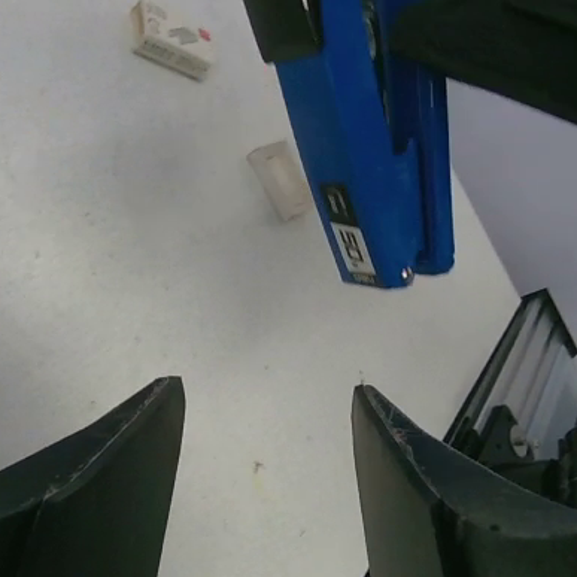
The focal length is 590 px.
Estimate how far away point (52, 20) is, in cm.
32.2
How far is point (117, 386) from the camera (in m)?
0.292
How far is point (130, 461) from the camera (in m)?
0.104
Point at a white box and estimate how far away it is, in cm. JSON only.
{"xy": [176, 45], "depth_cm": 35.9}
